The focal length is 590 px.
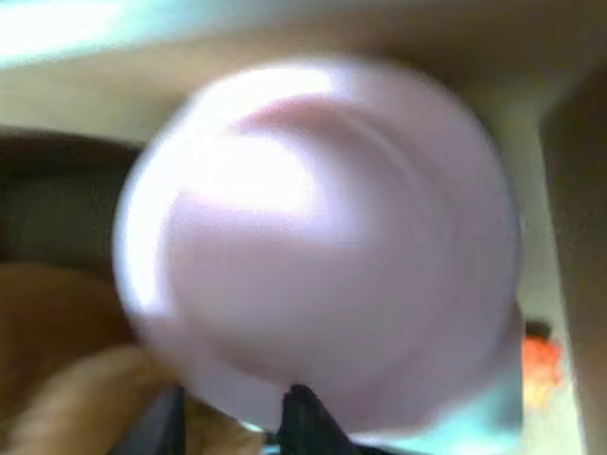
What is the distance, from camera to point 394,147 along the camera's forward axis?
0.349 feet

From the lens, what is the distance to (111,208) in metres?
0.17

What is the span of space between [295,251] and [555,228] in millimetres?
84

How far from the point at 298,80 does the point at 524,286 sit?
0.09 metres

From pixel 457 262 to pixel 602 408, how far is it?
65mm

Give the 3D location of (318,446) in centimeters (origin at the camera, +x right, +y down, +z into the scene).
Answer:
(0.2, 2.7, 7.3)

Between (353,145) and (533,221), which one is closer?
(353,145)

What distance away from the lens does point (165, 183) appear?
0.11m

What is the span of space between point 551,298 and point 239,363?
3.66 inches

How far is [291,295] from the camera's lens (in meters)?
0.11

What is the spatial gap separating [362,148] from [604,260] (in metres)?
0.06

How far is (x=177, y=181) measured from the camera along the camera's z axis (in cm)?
10.8

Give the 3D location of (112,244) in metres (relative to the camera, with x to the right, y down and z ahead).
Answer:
(-0.058, 0.005, 0.173)

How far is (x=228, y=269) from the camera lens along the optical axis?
0.11 metres

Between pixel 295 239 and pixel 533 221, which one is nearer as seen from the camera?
pixel 295 239

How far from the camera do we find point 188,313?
108mm

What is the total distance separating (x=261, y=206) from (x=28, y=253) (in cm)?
10.4

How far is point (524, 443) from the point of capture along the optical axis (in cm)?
16.0

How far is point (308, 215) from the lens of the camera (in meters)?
0.11

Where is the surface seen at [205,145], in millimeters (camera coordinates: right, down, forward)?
(-19, -15, 108)
